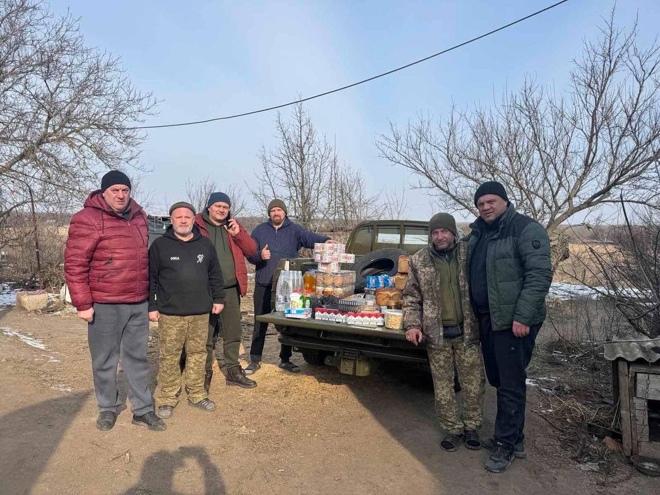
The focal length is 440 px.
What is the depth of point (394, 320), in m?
3.771
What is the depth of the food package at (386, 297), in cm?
409.0
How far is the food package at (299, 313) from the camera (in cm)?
408.2
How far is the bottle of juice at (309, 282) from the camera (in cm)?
444.9
